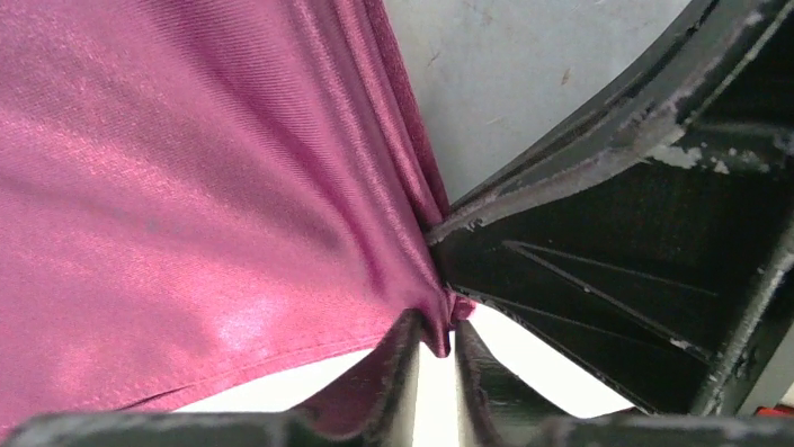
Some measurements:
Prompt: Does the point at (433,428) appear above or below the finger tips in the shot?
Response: below

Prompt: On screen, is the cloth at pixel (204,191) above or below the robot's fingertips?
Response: above

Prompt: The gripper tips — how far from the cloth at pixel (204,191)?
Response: 7.5 cm

